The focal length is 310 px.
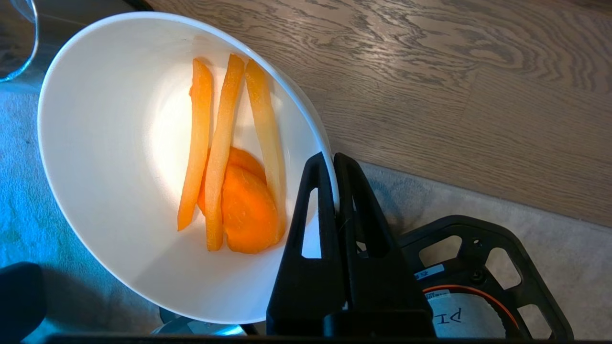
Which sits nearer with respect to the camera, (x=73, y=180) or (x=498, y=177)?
(x=73, y=180)

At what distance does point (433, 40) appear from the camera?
0.653 meters

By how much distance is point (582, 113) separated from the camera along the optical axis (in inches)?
25.75

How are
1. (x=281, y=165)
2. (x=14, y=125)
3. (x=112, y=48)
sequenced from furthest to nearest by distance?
1. (x=14, y=125)
2. (x=281, y=165)
3. (x=112, y=48)

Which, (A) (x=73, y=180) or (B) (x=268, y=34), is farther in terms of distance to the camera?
(B) (x=268, y=34)

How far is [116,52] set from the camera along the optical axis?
0.115 m

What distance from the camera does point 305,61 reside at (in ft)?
2.295

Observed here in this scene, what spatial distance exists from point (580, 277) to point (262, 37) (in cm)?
95.9

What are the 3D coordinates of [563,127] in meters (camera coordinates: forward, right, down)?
(0.666, 0.555, -0.099)

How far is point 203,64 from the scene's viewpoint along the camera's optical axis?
0.136 m

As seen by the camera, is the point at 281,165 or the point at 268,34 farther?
the point at 268,34

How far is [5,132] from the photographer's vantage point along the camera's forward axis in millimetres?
857

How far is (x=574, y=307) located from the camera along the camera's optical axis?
0.777 m

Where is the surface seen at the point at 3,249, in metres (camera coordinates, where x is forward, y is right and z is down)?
(0.974, -0.975, 0.242)

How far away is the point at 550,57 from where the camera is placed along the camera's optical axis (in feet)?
2.075

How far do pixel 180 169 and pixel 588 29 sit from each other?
2.692ft

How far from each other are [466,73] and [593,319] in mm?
709

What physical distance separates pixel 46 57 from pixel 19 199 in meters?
0.677

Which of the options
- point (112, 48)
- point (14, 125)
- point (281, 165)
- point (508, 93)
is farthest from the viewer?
point (14, 125)

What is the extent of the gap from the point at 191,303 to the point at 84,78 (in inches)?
4.04

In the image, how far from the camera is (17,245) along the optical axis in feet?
3.155

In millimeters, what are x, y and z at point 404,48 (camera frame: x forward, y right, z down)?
(665, 207, -269)

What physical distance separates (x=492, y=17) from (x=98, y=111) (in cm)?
74.1
